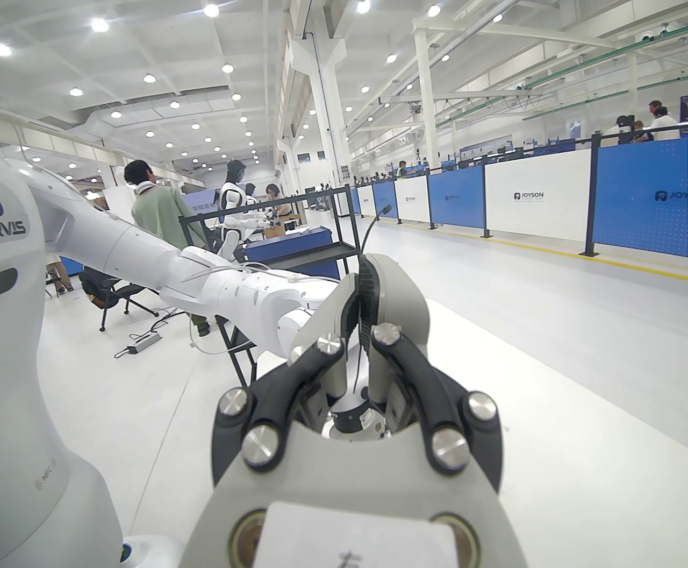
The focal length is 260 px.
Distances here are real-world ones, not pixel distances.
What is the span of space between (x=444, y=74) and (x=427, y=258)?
4284 mm

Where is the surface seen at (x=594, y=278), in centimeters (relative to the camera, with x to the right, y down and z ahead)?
(200.4, 2.8, 209.6)

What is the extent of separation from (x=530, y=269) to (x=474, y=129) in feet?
14.025

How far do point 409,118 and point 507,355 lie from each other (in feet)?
20.060

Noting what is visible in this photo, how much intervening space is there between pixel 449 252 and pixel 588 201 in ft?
4.729

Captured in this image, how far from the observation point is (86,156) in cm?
471.9

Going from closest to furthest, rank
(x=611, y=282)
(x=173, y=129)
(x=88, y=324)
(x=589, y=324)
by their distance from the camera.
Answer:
1. (x=589, y=324)
2. (x=611, y=282)
3. (x=88, y=324)
4. (x=173, y=129)

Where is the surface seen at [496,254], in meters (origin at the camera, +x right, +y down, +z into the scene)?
(1.667, -0.247, 3.007)

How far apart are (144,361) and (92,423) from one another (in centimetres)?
72.1

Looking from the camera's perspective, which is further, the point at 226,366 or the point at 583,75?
the point at 583,75

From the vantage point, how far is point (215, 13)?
3.051 meters

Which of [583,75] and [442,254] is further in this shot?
[583,75]

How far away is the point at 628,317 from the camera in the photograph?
1.589 meters

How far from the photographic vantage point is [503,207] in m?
3.186

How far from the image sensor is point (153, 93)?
13.996ft

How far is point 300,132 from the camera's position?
5665 mm

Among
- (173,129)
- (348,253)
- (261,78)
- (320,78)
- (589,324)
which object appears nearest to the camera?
(348,253)

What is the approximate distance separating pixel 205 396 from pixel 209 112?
6029mm

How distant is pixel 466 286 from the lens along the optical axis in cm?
239.9

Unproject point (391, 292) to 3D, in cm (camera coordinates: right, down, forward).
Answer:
(1.5, 0.7, 10.2)

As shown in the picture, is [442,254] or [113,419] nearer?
[113,419]

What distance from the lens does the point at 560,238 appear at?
270.8 centimetres

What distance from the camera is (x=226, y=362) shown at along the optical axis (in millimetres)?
2080
